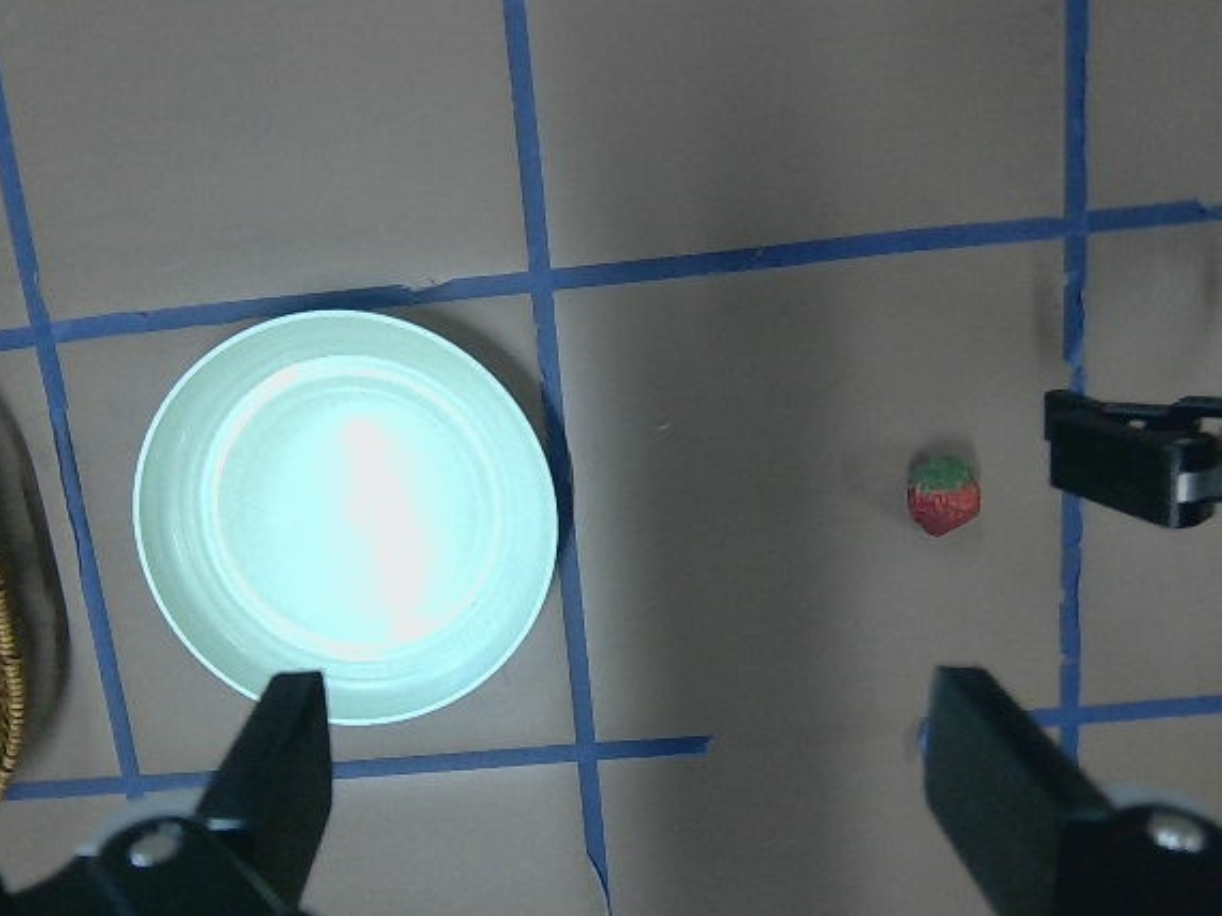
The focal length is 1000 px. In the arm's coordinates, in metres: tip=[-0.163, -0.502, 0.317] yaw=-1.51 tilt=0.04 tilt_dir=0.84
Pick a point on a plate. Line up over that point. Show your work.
Plate: pixel (345, 501)
Spot straight below the gripper: (611, 418)
Gap right in the picture ≈ -0.127 m
Gap up in the picture ≈ -0.037 m
Picture right, in the arm's axes = (cos(yaw), sin(yaw)) = (cos(-1.51), sin(-1.51)) = (0.061, -0.998)
Picture up, in the arm's axes = (-sin(yaw), cos(yaw)) = (0.998, 0.061)
Move = gap right × picture right + gap up × picture up = -0.127 × (0.061, -0.998) + (-0.037) × (0.998, 0.061) = (-0.045, 0.124) m
Goal = tip + move = (-0.163, -0.502) + (-0.045, 0.124) = (-0.208, -0.378) m
Length of the move = √((-0.045)² + 0.124²) = 0.132 m
Lined up before moving (within 0.02 m)? 0.132 ≥ 0.02, so no
